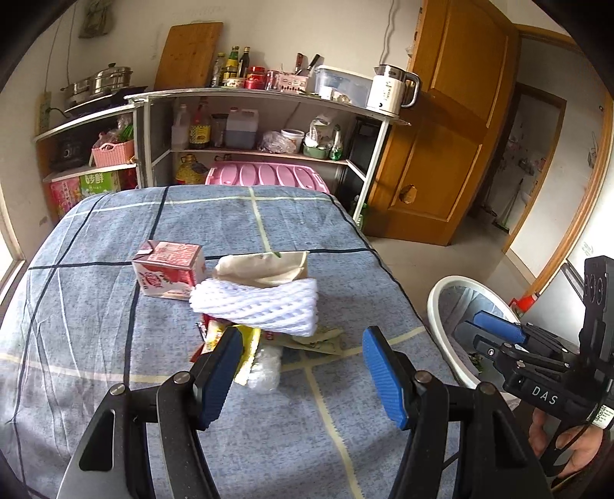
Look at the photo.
what's the real distance the point at column 136, row 241 to the point at column 331, row 425
I need it in inches. Round it. -> Approximately 13in
Determine whether the point at column 342, row 221 or the point at column 331, row 425 is closer to the camera. -> The point at column 331, row 425
Looking at this photo, is the point at column 273, row 394 farther from the camera than the point at column 321, row 455? Return a boolean. -> True
If I'm looking through this camera, how far away is the point at column 433, row 222 in inches? Round it. -> Approximately 54in
